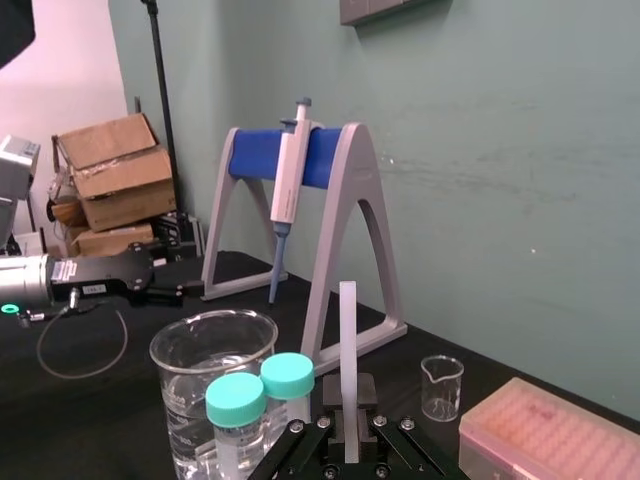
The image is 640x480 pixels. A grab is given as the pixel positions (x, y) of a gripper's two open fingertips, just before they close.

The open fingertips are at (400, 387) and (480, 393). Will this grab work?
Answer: Yes

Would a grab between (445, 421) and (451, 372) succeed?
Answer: Yes

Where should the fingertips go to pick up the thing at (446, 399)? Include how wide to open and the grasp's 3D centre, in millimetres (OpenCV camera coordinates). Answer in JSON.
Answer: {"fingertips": [[408, 387], [472, 398]], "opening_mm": 59, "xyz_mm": [112, 142, 379]}

